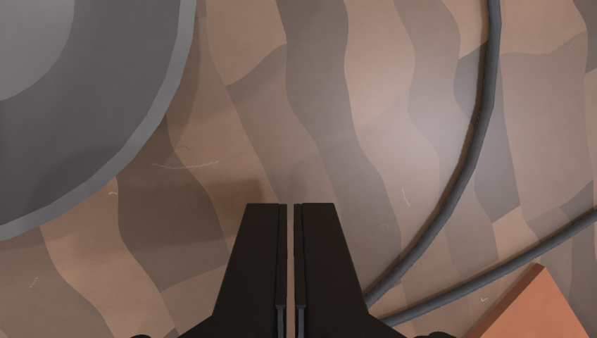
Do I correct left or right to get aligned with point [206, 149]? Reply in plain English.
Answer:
I'd say left.
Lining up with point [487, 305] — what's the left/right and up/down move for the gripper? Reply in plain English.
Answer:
The move is 81mm right and 57mm down.
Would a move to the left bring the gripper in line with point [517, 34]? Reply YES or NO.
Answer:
NO
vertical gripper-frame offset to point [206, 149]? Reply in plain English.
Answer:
That's 20mm up, gripper frame.
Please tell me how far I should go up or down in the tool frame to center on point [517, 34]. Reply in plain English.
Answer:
Jog 49mm up.
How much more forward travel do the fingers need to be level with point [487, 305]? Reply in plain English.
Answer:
Around 36mm to go.
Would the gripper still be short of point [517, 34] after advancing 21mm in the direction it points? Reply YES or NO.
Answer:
YES
